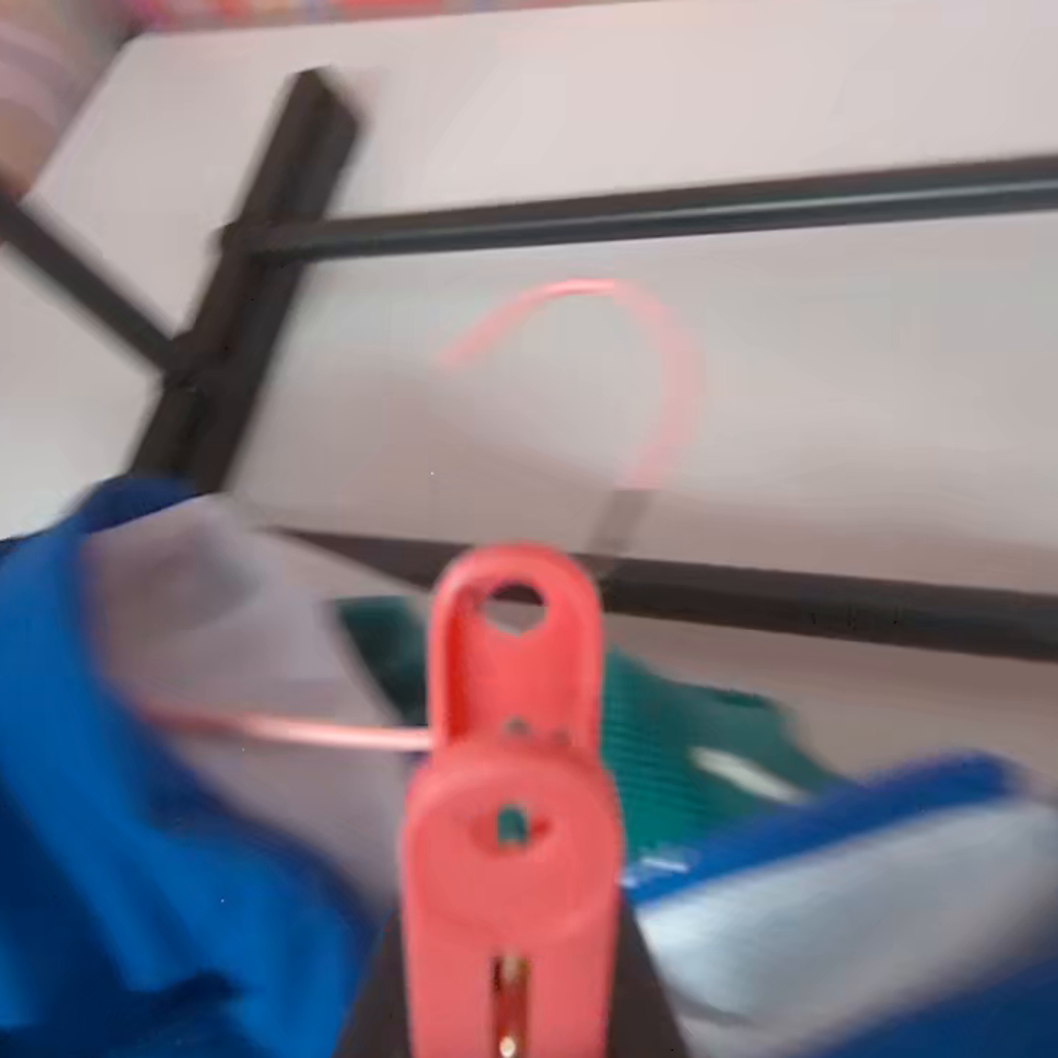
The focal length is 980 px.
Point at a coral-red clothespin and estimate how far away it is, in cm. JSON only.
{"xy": [533, 987], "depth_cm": 6.5}
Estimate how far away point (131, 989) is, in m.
0.181
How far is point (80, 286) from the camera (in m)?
0.423
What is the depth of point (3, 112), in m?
0.745
